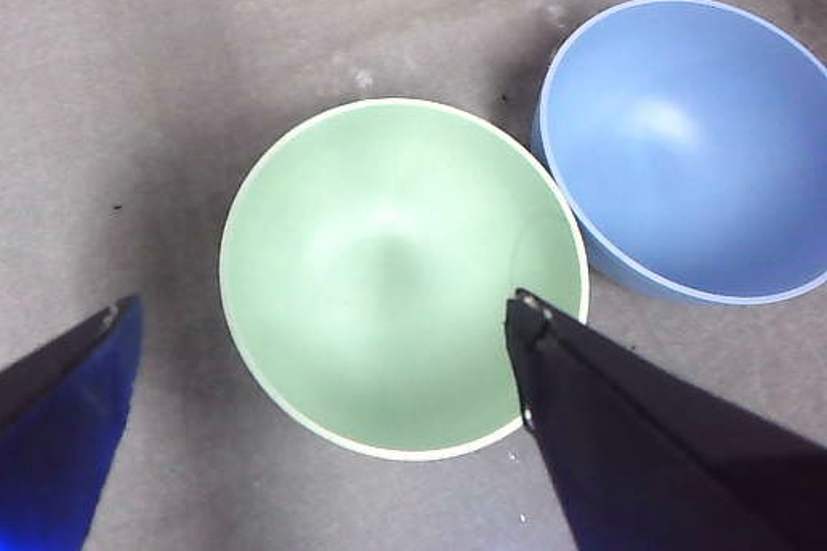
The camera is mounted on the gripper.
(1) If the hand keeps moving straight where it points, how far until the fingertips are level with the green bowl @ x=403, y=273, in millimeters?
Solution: 208mm
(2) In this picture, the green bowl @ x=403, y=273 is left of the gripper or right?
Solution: Right
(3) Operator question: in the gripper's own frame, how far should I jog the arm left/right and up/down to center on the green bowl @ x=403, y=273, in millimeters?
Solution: 38mm to the right, 105mm down
